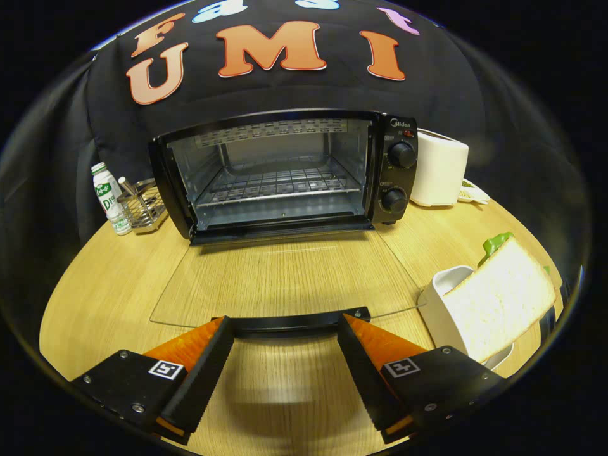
How far would I have to move to get from the toaster oven at (283, 175) to the white holder at (445, 303) in a straight line? Round it. Spell it out.
Answer: Thirty-seven centimetres.
Distance from camera to the white appliance at (438, 168): does it exceed 56 centimetres? Answer yes or no.
Answer: No.
In this image, is the toaster oven at (283, 175) over 70 centimetres away from the camera? Answer yes or no.
Answer: No.
Give me the depth of the white holder at (445, 303). Round it. Spell it out.
Answer: Fourteen centimetres.
